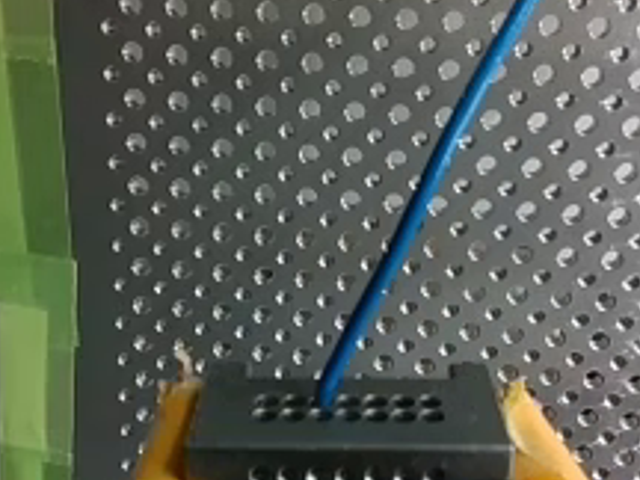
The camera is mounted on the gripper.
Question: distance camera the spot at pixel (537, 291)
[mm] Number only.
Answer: 412

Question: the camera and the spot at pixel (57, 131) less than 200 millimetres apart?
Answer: No

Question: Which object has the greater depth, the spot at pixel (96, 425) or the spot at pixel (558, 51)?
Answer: spot at pixel (96, 425)

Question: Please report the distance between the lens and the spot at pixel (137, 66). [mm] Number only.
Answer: 403

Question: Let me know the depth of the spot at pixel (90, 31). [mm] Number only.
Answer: 401

